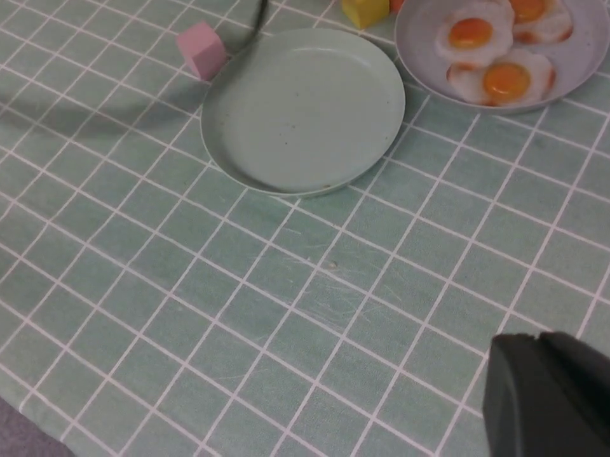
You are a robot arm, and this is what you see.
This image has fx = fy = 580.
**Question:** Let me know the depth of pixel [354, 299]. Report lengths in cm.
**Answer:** ~45.5 centimetres

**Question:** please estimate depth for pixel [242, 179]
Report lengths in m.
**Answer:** ~0.516 metres

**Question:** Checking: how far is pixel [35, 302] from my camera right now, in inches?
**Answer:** ~19.7 inches

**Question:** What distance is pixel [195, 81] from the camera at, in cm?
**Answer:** ~59.7 centimetres

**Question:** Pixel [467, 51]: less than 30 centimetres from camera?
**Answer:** no

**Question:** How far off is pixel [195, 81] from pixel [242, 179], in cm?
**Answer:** ~14.6 centimetres

